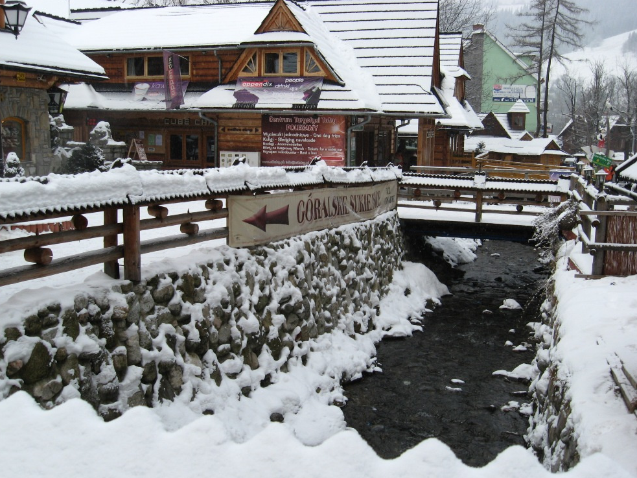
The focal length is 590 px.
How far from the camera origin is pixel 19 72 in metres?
15.2

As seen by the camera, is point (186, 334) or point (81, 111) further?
point (81, 111)

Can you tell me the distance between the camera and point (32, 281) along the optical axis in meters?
6.31

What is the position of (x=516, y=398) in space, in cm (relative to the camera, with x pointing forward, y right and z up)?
(901, 304, -244)

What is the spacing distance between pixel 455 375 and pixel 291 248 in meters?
3.55

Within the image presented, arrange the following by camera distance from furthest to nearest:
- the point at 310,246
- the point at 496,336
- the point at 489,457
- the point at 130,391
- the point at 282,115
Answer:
the point at 282,115
the point at 496,336
the point at 310,246
the point at 489,457
the point at 130,391

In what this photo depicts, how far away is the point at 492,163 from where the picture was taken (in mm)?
31871

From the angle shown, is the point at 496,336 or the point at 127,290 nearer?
the point at 127,290

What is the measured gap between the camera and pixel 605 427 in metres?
4.67

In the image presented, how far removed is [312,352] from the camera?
940 centimetres

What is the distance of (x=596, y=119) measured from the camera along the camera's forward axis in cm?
5302

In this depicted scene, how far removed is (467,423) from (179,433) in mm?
5995

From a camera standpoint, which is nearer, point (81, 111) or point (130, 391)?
point (130, 391)

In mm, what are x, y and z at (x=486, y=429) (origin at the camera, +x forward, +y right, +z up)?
(8013, 2295, -2595)

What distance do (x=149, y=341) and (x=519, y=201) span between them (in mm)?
11826

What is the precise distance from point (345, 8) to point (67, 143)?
12.9 metres

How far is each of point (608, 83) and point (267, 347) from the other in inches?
2989

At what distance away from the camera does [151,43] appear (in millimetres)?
22700

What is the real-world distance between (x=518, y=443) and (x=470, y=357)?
336cm

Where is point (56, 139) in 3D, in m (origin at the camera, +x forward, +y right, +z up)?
(18.82, -8.32, 3.15)

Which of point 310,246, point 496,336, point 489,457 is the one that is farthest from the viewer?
point 496,336

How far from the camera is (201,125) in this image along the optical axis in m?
23.1

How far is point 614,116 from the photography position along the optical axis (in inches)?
2396
